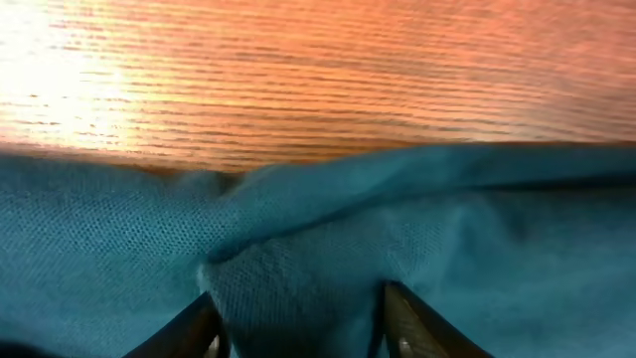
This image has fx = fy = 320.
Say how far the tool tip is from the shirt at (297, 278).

It measures 0.4in.

